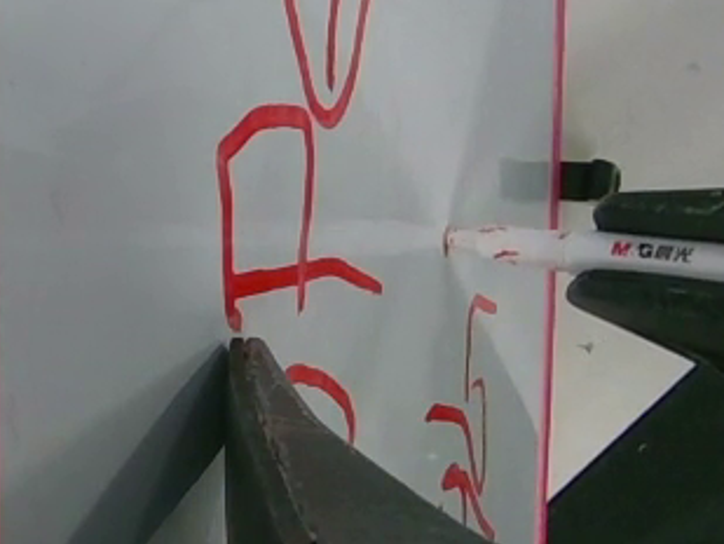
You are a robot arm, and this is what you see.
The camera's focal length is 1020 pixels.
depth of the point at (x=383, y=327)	207 millimeters.
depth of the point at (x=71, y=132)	108 millimeters.
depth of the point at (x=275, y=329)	161 millimeters.
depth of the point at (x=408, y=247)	218 millimeters.
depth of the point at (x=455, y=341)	256 millimeters.
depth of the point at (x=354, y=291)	191 millimeters.
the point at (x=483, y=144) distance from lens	267 millimeters.
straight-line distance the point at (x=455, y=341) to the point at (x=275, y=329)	102 millimeters.
